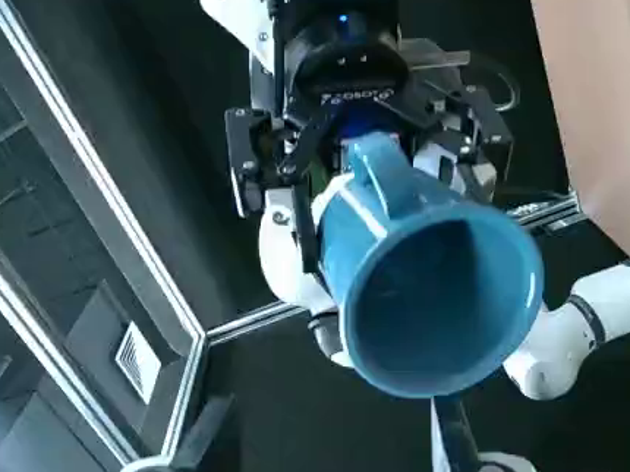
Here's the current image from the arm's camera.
Input: Distance of pixel (594, 19) from the lens? Roughly is fine.
Output: about 1010 mm
Input: Find out if pixel (616, 305) is farther than 530 mm from the camera
Reply YES or NO.
Output: YES
Input: Report the depth difference of pixel (49, 330) with respect to pixel (343, 255). Roughly is fine.
Output: about 819 mm
Input: What distance is pixel (583, 271) from the camera at? Roughly is fine.
Output: about 1335 mm
Input: From the viewpoint of this shot, is pixel (107, 131) under 700 mm away? Reply YES or NO.
Output: NO
Input: Depth reading at pixel (412, 72)? Roughly is fine.
Output: about 302 mm
Input: Give an estimate of the distance between pixel (343, 255) and pixel (616, 305). Roughly is fine.
Output: about 805 mm
